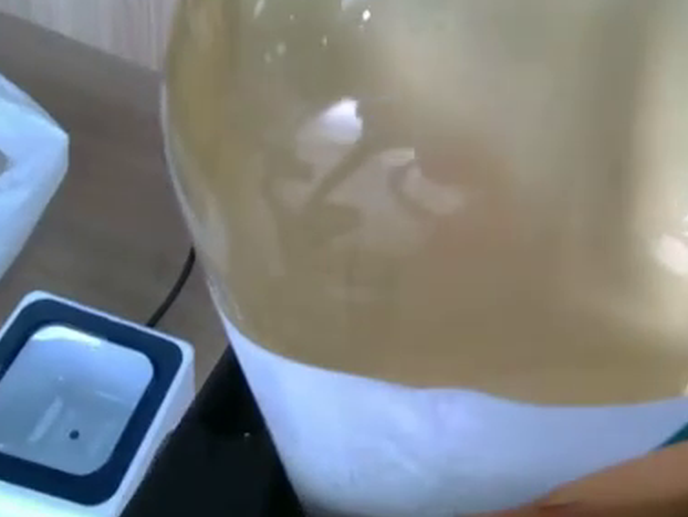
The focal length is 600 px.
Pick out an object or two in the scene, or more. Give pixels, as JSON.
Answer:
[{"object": "bottle", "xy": [577, 227]}]

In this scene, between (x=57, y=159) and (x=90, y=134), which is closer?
(x=57, y=159)

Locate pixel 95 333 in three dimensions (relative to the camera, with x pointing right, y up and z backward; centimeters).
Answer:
(-13.2, -4.1, -34.0)

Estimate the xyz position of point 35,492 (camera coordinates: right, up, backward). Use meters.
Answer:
(-0.141, -0.109, -0.293)

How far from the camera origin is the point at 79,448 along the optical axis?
307 millimetres

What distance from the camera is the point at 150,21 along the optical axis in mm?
520

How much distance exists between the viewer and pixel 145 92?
55.8cm

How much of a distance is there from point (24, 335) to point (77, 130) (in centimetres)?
23.2

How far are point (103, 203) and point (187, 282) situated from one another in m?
0.093

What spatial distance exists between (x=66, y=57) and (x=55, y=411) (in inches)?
13.63

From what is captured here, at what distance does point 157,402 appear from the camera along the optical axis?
0.327 metres

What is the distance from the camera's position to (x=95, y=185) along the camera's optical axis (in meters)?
0.485

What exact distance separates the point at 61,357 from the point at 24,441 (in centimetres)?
4.5

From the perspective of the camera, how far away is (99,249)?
1.474 ft

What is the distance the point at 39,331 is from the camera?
13.18 inches

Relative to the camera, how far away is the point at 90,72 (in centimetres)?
54.4

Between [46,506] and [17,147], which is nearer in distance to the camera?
[46,506]

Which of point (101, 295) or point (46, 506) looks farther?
point (101, 295)
